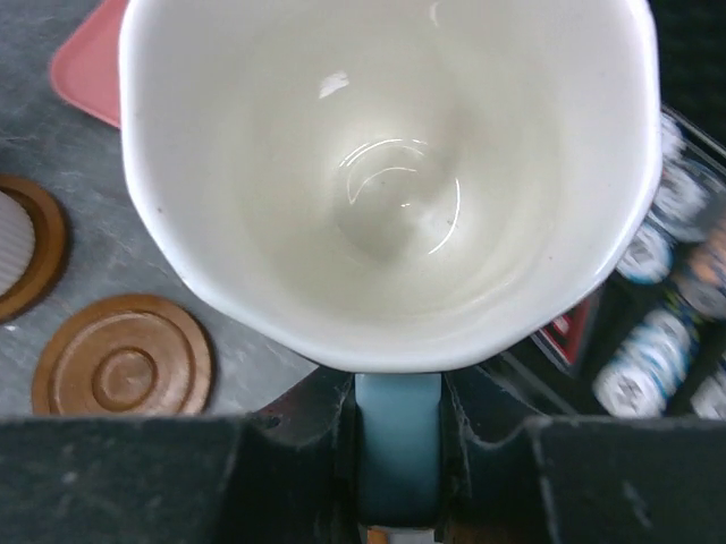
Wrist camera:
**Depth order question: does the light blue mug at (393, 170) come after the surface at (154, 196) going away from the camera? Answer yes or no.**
Yes

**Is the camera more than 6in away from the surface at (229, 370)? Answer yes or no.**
Yes

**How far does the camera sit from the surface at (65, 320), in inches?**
13.2in, roughly.

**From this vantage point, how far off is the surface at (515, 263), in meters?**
The surface at (515, 263) sits about 0.096m away.

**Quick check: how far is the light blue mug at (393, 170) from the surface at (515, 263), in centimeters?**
Estimated: 5.3cm.

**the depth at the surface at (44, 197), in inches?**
Maybe 14.2in.

